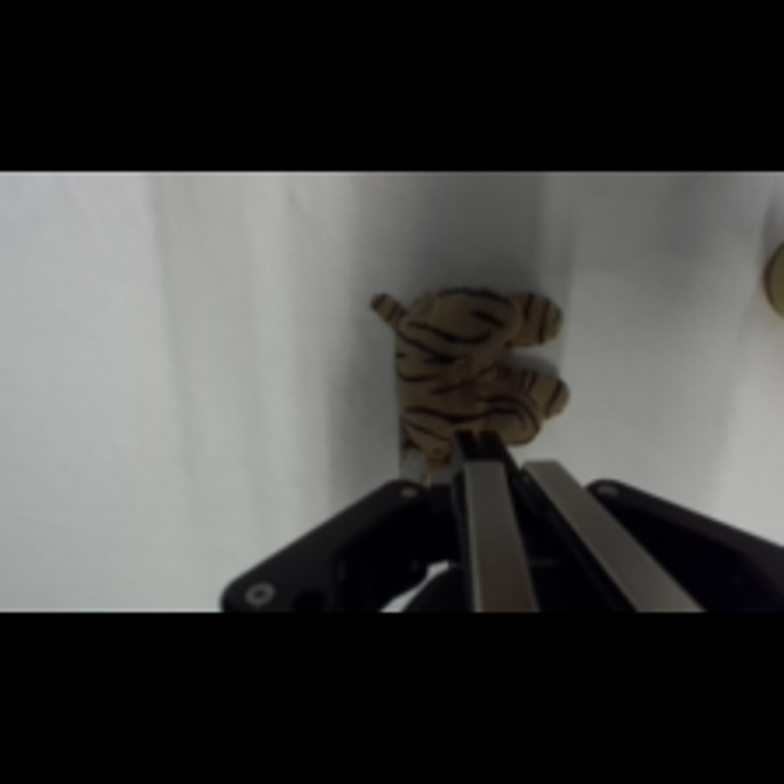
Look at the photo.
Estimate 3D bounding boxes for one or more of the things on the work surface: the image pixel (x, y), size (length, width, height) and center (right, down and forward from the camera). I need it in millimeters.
1. brown striped plush tiger: [449, 348], [97, 85, 62], [45, -16, 227] mm

